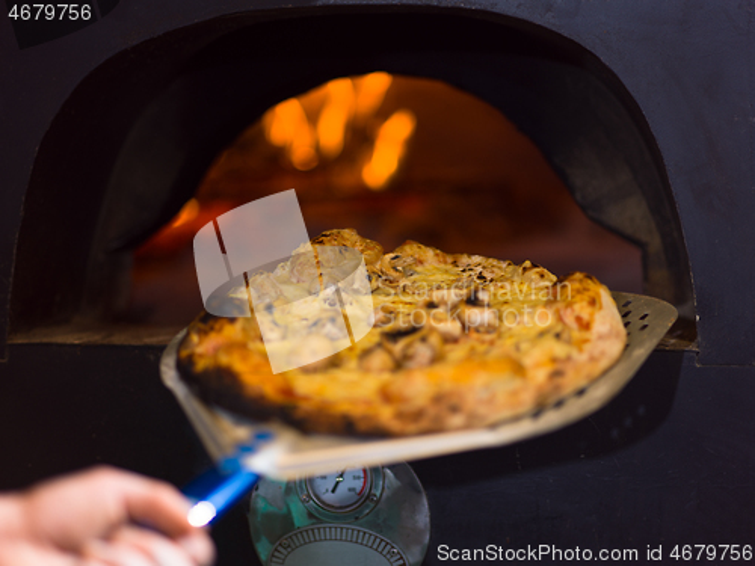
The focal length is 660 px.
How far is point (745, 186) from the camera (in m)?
0.600
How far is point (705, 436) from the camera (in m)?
0.598
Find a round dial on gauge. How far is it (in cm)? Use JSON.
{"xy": [340, 489], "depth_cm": 57.9}
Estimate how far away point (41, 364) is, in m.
0.637
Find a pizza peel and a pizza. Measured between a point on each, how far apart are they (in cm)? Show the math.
Pizza peel: at (369, 452), depth ≈ 39.9 cm
Pizza: at (403, 344), depth ≈ 46.9 cm
Difference in the image plane ≈ 6.3 cm
Depth difference = 46.9 - 39.9 = 7.0 cm
Distance = √(difference in the image plane² + depth difference²) = √(6.3² + 7.0²) = 9.4 cm
